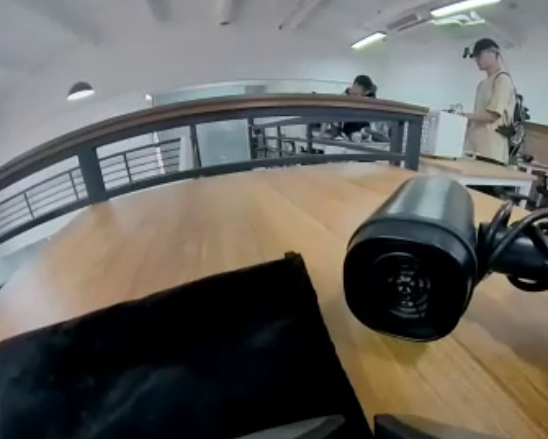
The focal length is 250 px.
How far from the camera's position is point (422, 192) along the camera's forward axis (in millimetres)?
136

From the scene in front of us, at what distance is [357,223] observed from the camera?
0.330m

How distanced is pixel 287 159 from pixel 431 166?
2.419ft

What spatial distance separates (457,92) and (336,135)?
2967mm

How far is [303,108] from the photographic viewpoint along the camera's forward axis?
90.6 centimetres

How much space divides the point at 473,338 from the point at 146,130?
987 mm

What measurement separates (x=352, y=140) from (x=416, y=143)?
1.841 metres

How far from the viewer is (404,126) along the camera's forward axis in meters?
1.104

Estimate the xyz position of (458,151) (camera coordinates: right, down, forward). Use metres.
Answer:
(1.060, -0.486, 1.260)

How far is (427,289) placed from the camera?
9.5 centimetres

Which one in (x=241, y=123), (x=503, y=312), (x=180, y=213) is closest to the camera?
(x=503, y=312)

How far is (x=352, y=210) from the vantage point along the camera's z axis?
15.05 inches

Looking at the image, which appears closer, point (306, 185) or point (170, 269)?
point (170, 269)

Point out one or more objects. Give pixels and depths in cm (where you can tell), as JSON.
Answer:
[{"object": "railing", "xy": [414, 141], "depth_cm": 102.1}, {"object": "bag", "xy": [123, 389]}]

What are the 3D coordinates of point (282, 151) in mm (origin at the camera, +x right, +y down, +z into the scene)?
(99, -1008, 3854)

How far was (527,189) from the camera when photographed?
1.063 metres

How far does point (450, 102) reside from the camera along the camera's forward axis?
3.956 meters

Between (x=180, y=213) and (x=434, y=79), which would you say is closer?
(x=180, y=213)
